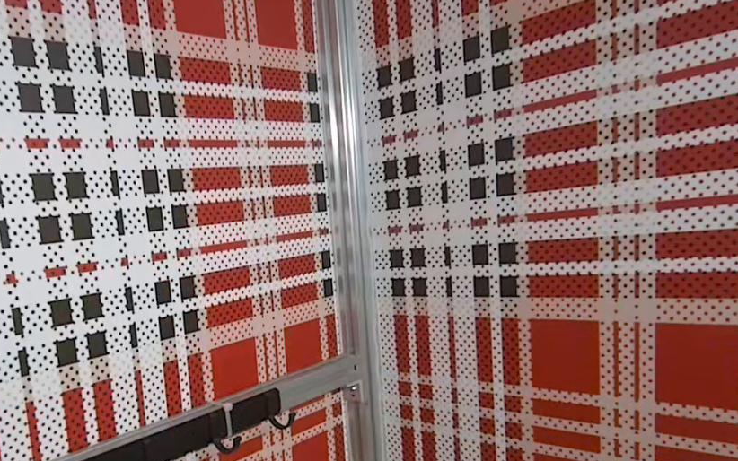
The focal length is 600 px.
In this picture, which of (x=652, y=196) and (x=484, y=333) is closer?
(x=652, y=196)

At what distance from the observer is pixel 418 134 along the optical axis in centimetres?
75.7

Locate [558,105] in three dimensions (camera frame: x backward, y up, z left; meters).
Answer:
(-0.670, 0.107, -0.175)

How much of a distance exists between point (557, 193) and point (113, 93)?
44.3cm

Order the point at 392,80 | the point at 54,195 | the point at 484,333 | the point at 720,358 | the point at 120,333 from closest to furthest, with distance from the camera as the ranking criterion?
1. the point at 54,195
2. the point at 120,333
3. the point at 720,358
4. the point at 484,333
5. the point at 392,80

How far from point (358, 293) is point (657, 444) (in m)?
0.353

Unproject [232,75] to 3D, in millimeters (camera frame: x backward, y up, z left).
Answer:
(-674, 154, 151)

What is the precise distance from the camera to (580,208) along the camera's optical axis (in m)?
0.663

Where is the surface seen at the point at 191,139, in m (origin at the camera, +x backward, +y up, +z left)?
(-0.621, 0.087, 0.184)

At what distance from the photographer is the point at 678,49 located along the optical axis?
614 millimetres

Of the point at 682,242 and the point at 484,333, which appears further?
the point at 484,333

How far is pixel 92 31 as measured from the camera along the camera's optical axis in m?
0.534

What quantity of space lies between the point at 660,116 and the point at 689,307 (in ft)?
0.529

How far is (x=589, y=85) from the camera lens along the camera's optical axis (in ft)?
2.145

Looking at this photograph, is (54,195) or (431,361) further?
(431,361)

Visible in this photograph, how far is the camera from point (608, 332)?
652 mm

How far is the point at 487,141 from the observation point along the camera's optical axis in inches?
28.07

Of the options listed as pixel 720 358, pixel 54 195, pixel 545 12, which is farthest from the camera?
pixel 545 12

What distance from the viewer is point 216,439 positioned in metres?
0.580

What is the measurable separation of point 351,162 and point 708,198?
0.367 meters

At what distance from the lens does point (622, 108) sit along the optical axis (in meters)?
0.639

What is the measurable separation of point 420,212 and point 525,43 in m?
0.192

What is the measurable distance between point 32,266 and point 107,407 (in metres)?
0.143
